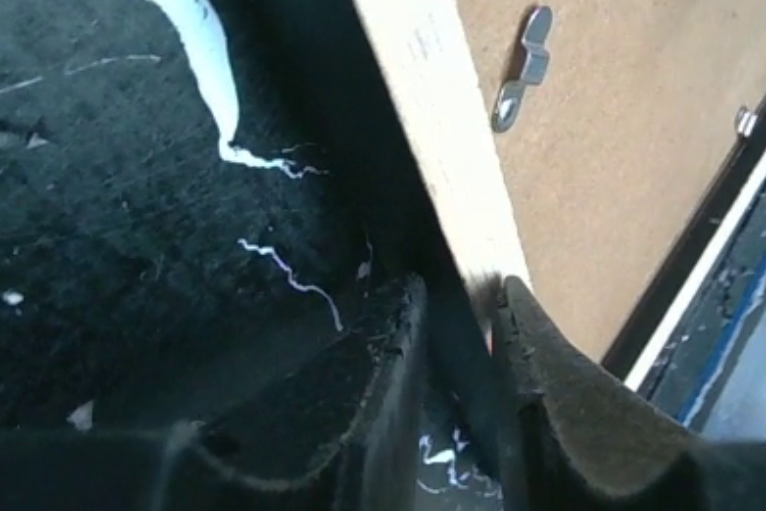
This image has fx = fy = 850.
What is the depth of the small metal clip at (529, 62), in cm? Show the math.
True size ≈ 2.2 cm
Edges: (506, 129), (548, 9)
Apparent size = √((548 − 506)² + (129 − 9)²) = 127 px
Distance from the camera = focal length × true size / apparent size = 850 × 2.2 / 127 = 14.7 cm
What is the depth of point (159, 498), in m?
0.035
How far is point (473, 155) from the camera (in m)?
0.123
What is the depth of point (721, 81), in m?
0.244
